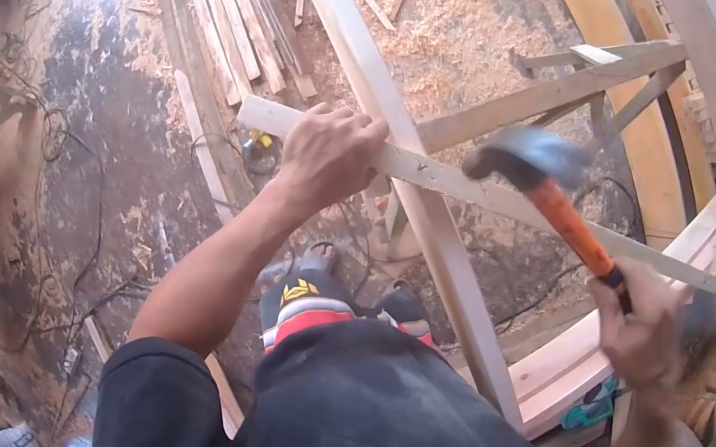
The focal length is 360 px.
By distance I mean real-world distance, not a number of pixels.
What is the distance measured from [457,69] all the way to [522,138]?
131.3 centimetres

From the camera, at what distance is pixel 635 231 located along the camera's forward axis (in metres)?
1.511

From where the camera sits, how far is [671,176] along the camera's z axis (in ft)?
4.167

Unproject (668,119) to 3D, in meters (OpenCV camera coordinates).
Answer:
(1.621, -0.476, 1.304)

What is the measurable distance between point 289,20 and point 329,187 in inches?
47.90

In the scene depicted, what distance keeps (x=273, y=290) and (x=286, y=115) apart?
0.496 m

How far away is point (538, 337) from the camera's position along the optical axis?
4.815 feet

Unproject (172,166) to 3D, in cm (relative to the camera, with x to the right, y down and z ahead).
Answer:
(-74.4, -20.9, 129.9)

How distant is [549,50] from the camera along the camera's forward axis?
1.415 meters

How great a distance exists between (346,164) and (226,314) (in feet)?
0.616

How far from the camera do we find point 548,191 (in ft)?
0.800

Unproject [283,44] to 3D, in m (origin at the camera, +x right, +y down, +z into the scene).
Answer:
(-0.289, -0.675, 1.244)

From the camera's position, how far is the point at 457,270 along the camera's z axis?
40.9cm

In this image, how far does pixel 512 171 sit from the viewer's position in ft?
0.823

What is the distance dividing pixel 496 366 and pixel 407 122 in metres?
0.336

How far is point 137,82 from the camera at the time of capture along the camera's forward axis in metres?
1.272

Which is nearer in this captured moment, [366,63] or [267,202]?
[267,202]

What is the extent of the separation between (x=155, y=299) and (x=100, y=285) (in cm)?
138.2

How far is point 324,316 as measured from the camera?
607mm
